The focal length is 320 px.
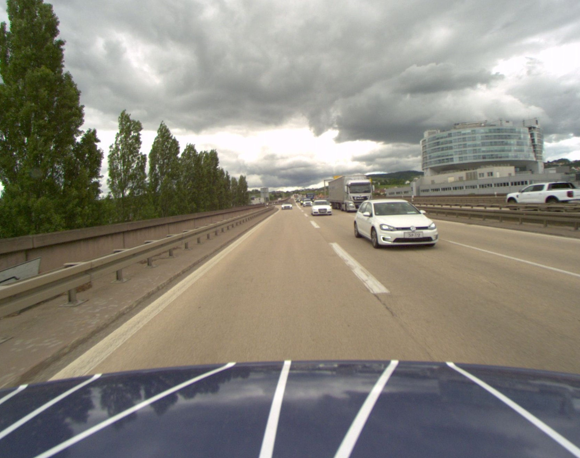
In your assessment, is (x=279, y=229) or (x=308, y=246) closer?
(x=308, y=246)

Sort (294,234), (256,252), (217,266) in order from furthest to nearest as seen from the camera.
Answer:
1. (294,234)
2. (256,252)
3. (217,266)

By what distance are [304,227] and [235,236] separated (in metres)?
5.14

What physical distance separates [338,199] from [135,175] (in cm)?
2236

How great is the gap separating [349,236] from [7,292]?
35.6 feet

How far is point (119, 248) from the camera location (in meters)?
7.95

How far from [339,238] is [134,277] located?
26.1 feet

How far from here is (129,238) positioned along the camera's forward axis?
8.46 meters

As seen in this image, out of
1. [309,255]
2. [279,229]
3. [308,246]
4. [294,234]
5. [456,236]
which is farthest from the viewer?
[279,229]

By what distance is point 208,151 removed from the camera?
5989 cm

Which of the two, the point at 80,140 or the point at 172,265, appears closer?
the point at 172,265

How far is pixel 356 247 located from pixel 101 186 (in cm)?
2026

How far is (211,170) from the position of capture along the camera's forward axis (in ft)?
193

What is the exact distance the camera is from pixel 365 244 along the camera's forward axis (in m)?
10.9

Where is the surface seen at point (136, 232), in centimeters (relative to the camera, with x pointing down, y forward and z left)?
(8, 866, 419)

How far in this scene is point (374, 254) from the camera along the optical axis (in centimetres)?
915

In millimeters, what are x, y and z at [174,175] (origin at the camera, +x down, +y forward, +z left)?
(-6762, 39421, 14561)

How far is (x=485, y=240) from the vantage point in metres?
11.0

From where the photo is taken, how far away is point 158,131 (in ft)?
131

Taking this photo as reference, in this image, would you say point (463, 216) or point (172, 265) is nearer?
point (172, 265)

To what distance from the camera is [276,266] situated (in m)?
8.15

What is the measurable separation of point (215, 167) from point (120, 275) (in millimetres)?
65956

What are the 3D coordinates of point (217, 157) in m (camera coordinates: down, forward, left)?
(-15.77, 68.31, 16.00)
